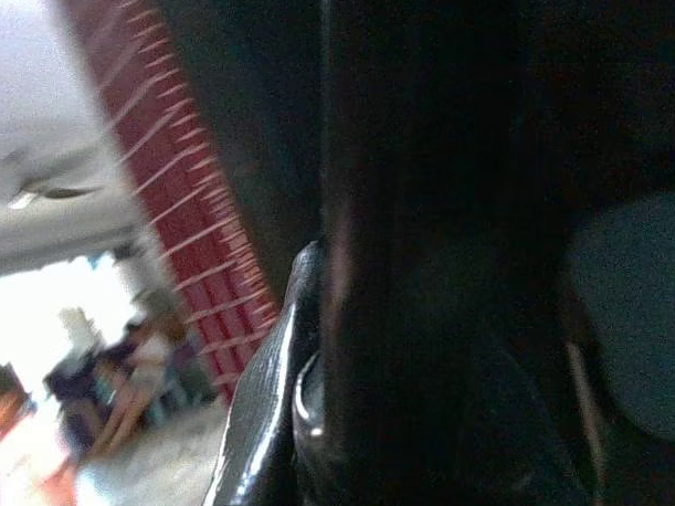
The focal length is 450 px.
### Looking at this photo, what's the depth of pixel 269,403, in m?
~0.061 m

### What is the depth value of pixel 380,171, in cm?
~5.6 cm

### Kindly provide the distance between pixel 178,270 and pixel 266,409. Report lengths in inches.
~23.9 in

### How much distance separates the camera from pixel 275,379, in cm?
~6.3 cm

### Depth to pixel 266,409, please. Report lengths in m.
~0.060 m

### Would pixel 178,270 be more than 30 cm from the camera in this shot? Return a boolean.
True

